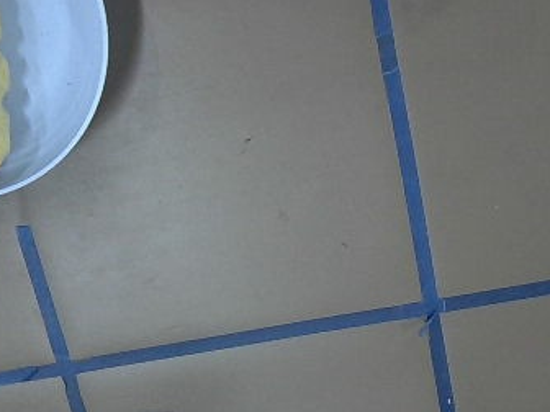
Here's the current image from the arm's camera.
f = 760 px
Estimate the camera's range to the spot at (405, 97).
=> 17.7 inches
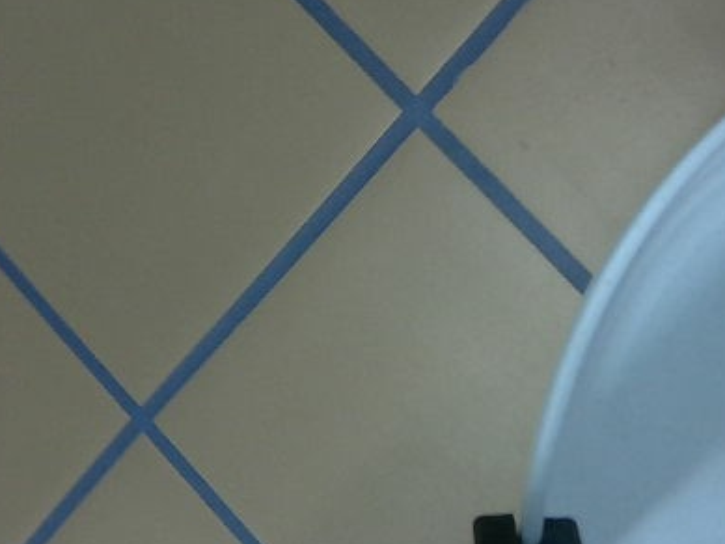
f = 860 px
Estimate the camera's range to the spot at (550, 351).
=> 15.5 inches
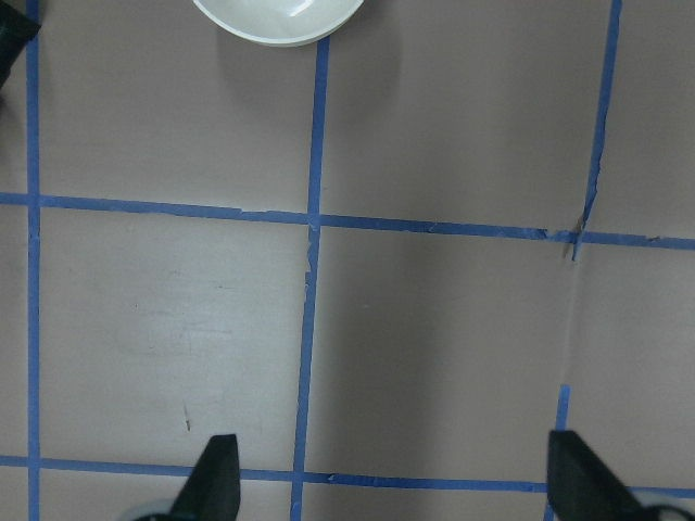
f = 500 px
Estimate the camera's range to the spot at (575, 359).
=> 18.1 inches
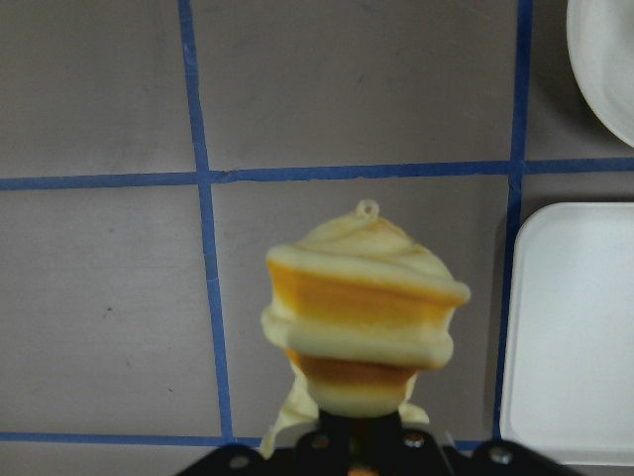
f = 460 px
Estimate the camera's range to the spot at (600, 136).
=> 13.0 inches
